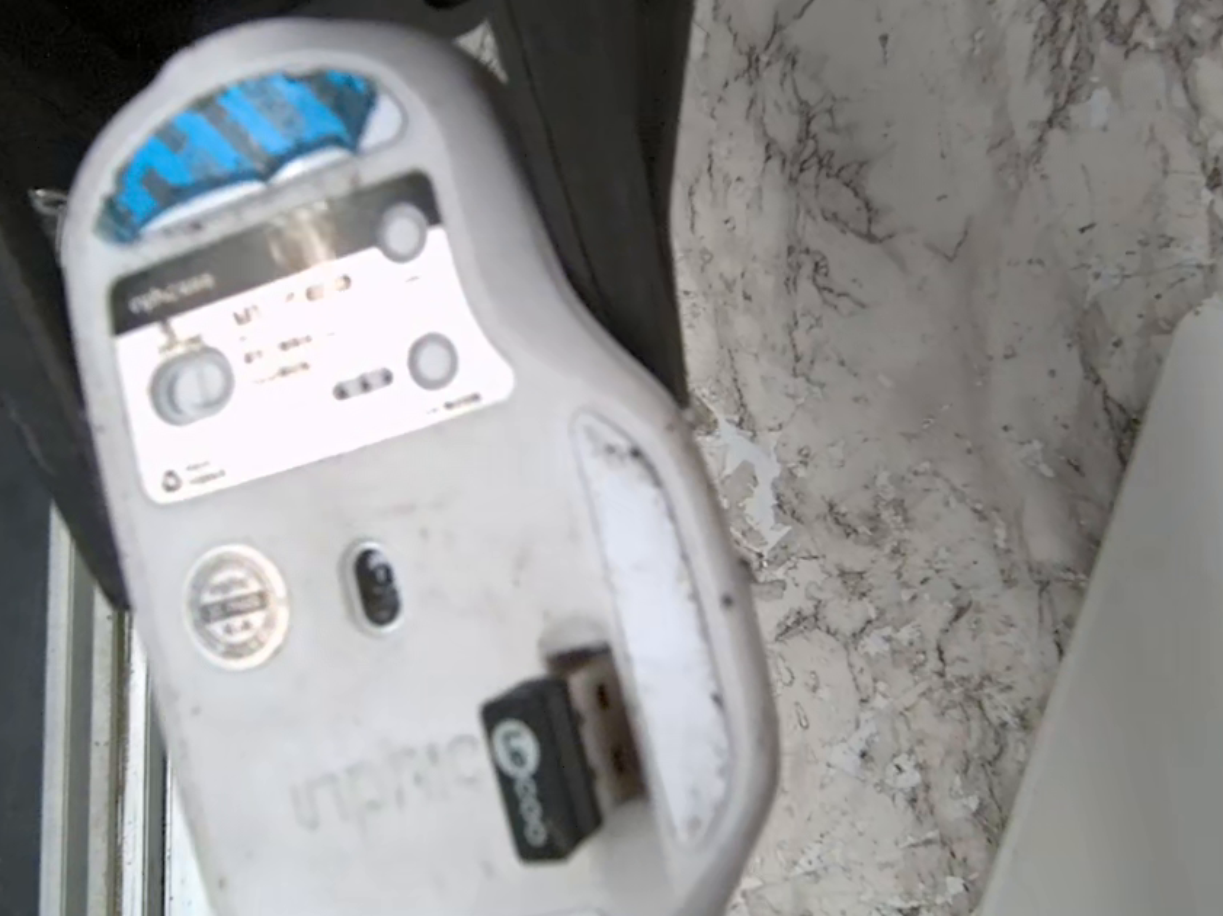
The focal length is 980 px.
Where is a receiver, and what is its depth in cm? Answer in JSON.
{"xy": [566, 759], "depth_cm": 8.5}
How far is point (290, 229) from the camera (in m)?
0.098
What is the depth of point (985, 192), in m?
0.364
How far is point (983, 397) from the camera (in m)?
0.354
